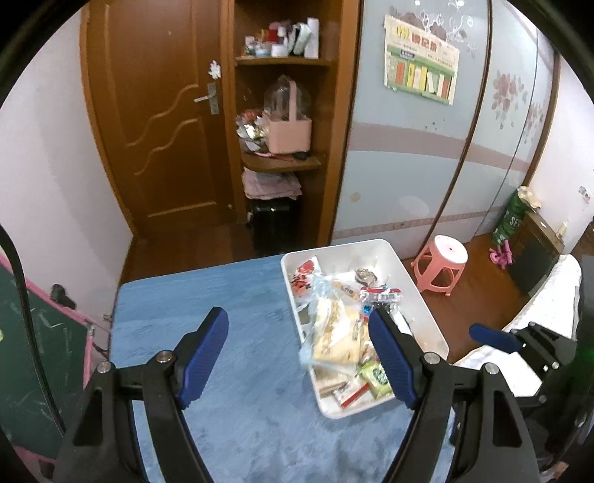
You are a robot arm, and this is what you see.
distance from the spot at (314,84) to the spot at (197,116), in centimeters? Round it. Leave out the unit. 73
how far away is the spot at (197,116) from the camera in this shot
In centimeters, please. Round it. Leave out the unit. 104
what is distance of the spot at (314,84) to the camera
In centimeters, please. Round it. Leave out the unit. 69
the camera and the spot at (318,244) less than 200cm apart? Yep.
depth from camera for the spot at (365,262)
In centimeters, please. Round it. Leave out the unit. 53
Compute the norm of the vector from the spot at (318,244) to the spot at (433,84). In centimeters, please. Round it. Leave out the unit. 91
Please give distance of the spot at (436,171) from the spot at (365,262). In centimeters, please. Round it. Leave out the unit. 83
